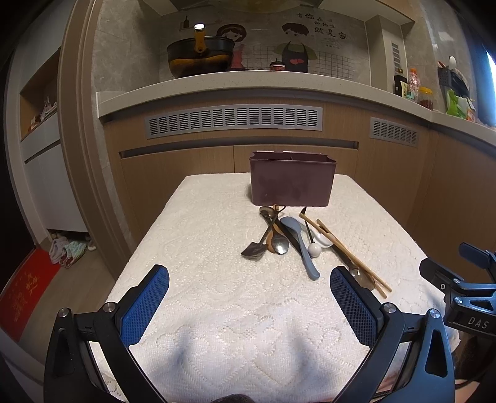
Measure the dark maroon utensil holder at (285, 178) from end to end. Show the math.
Actual size ≈ 17.8 cm
Edge pixels: (250, 177), (333, 179)
Size in the image = √((333 - 250)² + (179 - 177)²) = 83 px
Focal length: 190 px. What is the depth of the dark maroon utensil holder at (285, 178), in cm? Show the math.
Depth = focal length · actual size / size in the image = 190 · 17.8 / 83 = 40.7 cm
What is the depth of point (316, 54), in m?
0.818
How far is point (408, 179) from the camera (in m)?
0.615
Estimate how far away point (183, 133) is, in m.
0.560
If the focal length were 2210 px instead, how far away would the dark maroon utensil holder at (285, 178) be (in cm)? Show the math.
Depth = focal length · actual size / size in the image = 2210 · 17.8 / 83 = 474.0 cm
